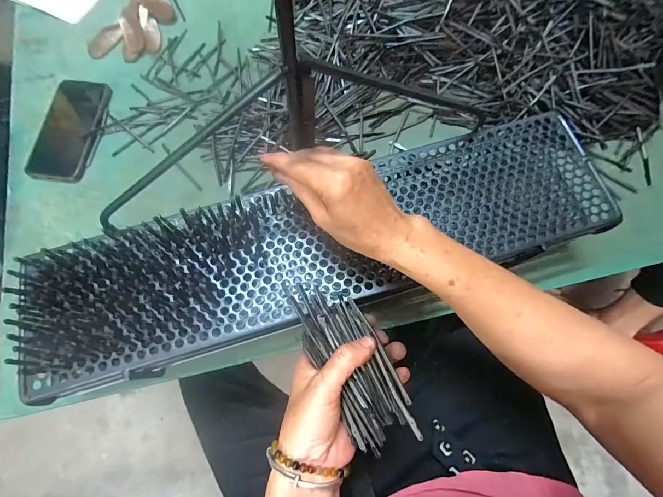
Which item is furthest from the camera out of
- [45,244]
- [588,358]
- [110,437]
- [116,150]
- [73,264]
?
[110,437]

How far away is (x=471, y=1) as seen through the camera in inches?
18.66

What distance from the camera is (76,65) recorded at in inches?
19.28

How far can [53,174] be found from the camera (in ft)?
1.396

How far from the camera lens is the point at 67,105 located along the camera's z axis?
462 mm

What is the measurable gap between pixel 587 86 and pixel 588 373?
1.346 ft

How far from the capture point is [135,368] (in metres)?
0.284

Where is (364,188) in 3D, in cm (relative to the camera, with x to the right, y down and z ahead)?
(2.5, -4.7, 25.6)

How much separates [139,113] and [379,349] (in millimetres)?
476

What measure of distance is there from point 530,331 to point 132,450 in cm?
108.0

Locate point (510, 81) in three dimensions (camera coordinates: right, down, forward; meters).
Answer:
(0.251, -0.236, 0.469)

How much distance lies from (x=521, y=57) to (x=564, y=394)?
452mm

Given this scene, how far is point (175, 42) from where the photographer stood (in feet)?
1.673

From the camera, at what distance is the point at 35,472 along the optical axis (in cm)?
84.8

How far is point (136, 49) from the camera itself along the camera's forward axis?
0.497m

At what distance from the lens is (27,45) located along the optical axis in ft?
1.629

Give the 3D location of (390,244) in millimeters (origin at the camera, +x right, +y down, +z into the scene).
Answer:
(47, -3, 264)

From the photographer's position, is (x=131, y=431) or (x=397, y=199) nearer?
(x=397, y=199)

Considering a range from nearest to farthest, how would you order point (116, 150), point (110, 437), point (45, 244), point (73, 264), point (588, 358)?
point (588, 358)
point (73, 264)
point (45, 244)
point (116, 150)
point (110, 437)

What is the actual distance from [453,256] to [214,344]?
0.228 metres

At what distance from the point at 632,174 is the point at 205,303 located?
583 millimetres

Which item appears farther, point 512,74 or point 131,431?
point 131,431

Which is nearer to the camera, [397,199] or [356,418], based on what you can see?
[356,418]
